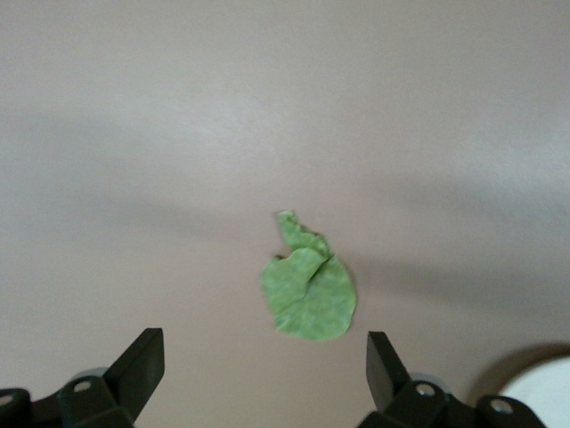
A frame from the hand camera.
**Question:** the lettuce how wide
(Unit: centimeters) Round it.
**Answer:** roughly 10 cm

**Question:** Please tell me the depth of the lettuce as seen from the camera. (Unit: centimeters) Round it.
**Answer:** roughly 39 cm

